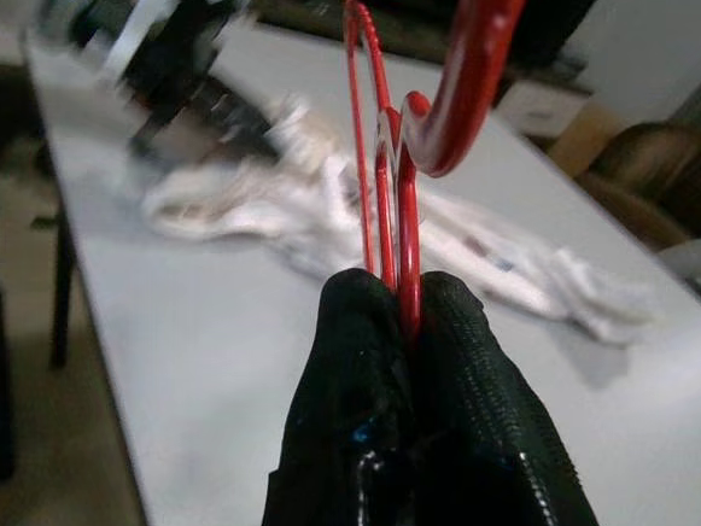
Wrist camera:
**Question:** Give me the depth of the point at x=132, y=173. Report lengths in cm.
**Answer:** It's 36.1 centimetres away.

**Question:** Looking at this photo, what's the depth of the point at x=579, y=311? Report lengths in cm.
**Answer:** I'd say 46.2 centimetres.

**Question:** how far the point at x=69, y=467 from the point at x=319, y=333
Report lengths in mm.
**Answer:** roughly 947 millimetres

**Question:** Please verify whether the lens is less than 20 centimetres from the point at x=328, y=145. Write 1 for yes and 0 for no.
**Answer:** 0

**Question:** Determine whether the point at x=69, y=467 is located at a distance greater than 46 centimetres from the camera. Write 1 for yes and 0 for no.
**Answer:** 1

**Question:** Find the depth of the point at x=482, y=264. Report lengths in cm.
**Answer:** Roughly 44.5 centimetres.

